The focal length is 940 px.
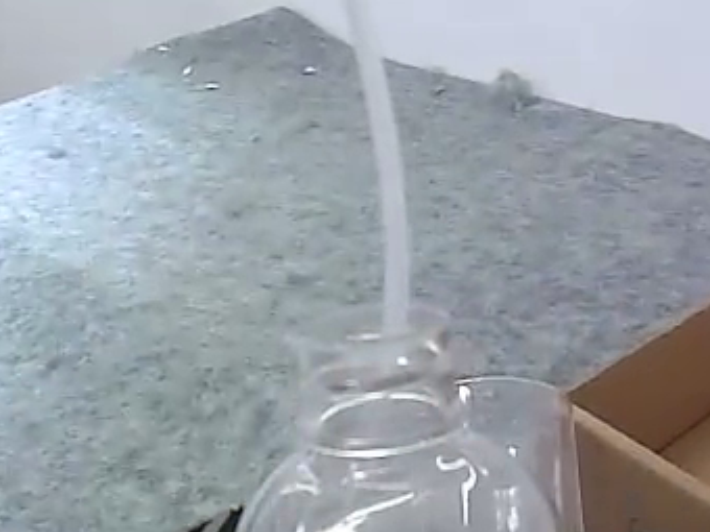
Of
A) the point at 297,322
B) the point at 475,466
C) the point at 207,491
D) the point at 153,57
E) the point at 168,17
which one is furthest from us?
the point at 168,17

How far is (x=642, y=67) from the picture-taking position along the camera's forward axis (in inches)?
24.49

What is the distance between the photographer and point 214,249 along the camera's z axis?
1.708 ft

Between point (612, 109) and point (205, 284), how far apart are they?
32.3 cm

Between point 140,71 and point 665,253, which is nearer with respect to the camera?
point 665,253

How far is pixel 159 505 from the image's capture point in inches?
13.60

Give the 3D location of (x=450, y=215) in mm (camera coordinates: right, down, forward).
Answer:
(55, -29, 549)

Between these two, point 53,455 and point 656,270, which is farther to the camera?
point 656,270

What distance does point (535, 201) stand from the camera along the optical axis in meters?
0.559

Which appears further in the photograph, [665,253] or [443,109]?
[443,109]

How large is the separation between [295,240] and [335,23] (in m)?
0.356

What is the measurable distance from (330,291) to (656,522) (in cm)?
25.5

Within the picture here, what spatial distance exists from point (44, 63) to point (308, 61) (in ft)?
1.913

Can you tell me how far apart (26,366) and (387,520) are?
0.357 metres

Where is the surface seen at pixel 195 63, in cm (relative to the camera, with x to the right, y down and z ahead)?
(-12.8, -16.2, 78.8)

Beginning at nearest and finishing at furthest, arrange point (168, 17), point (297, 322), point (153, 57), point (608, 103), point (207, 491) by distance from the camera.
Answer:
point (207, 491)
point (297, 322)
point (608, 103)
point (153, 57)
point (168, 17)

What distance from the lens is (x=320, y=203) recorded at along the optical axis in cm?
56.6

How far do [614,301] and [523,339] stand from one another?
57 mm

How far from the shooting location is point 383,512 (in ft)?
0.370

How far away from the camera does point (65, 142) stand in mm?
660

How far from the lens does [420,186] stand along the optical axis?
23.01 inches

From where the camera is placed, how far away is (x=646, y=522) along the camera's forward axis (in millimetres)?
251

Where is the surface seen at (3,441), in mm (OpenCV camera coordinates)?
(-143, 72, 387)
